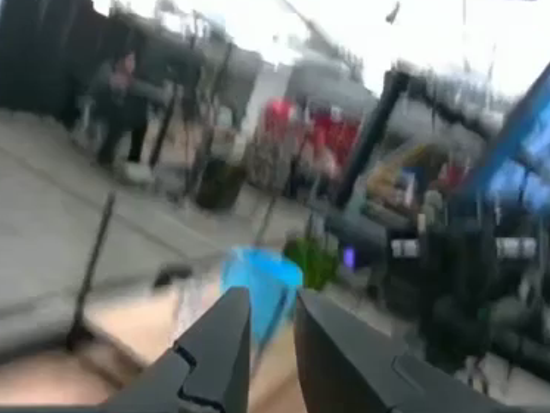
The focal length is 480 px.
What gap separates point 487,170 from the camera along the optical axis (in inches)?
42.23

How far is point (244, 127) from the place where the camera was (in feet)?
15.71

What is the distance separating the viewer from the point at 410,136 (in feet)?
4.45

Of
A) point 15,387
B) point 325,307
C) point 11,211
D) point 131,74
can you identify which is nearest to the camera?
point 325,307

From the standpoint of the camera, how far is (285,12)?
4627mm

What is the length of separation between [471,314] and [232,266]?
363mm

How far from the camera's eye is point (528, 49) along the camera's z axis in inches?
168.05

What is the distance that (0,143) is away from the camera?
12.870 feet

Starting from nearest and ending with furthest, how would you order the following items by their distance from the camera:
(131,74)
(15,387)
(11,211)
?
(15,387), (11,211), (131,74)

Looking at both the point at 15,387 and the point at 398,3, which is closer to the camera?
the point at 15,387

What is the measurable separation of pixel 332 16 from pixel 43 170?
297.8 centimetres

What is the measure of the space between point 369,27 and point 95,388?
4706mm

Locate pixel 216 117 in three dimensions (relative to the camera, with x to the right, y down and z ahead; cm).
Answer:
(-59.1, -87.8, 471.6)

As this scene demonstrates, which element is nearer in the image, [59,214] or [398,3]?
[59,214]

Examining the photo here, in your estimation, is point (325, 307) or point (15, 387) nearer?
point (325, 307)

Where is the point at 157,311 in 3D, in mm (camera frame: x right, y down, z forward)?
(-137, 122, 538)

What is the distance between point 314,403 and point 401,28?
4.94 metres

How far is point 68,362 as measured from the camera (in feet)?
1.48

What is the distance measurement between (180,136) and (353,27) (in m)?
1.93

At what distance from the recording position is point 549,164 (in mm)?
1278

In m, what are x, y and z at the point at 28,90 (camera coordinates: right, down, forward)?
(-2.500, -1.178, 4.657)

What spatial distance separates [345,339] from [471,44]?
16.333ft

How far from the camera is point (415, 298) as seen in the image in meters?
0.75
